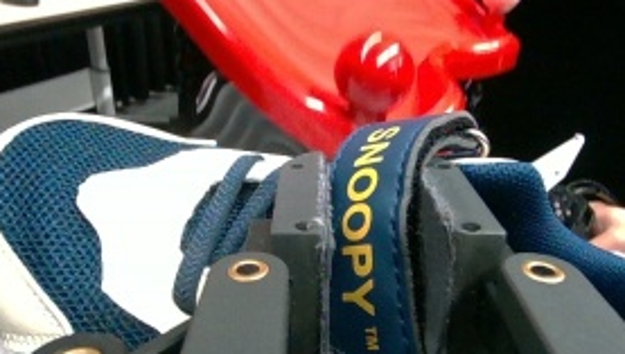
Relative to the camera, the blue tongue strap @ (366, 260) sits at a depth of 0.084 m.
From the spot at pixel (571, 298) to the blue tongue strap @ (366, 260) it is 0.032 m.
From the viewpoint of this photo, the spot at pixel (571, 298) is 0.064 m away.
Comparing the spot at pixel (301, 305) and the spot at pixel (57, 62), the more distant object is the spot at pixel (57, 62).
In this photo, of the spot at pixel (587, 21) and the spot at pixel (493, 172), the one closer to the camera is the spot at pixel (493, 172).
The spot at pixel (301, 305) and the spot at pixel (614, 129) sit about 1.606 m from each other.
A straight line from the spot at pixel (57, 62) to the spot at pixel (540, 84) would be 1.851 m long.
